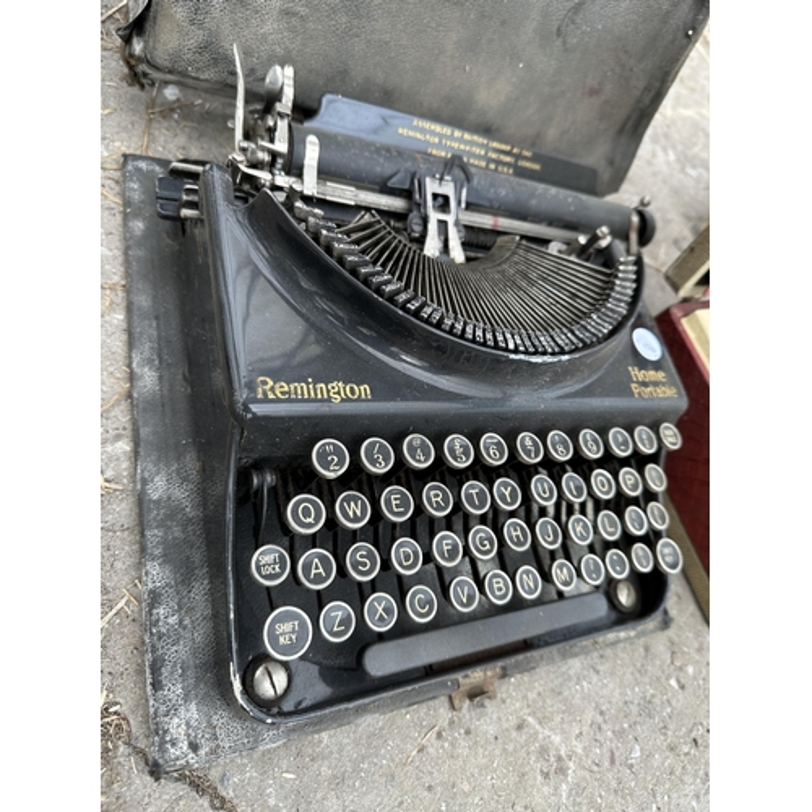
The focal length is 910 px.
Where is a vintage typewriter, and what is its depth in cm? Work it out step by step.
Location: (418, 405)
Edges: (354, 103), (466, 673)
Size in the image = sqrt((466 - 354)^2 + (673 - 103)^2) = 581 px
Physical size ≈ 24.3 cm
Distance = focal length * physical size / size in the image = 910 * 24.3 / 581 = 38.1 cm
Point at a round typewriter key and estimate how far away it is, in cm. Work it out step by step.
Location: (288, 632)
Edges: (281, 658), (294, 606)
Size in the image = sqrt((294 - 281)^2 + (658 - 606)^2) = 54 px
Physical size ≈ 2.0 cm
Distance = focal length * physical size / size in the image = 910 * 2.0 / 54 = 33.7 cm
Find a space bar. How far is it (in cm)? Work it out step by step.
Location: (481, 635)
Edges: (361, 661), (608, 606)
Size in the image = sqrt((608 - 361)^2 + (661 - 606)^2) = 253 px
Physical size ≈ 10.8 cm
Distance = focal length * physical size / size in the image = 910 * 10.8 / 253 = 38.8 cm
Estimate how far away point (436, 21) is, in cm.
44.1
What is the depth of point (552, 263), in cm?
42.5
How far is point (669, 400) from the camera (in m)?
0.429
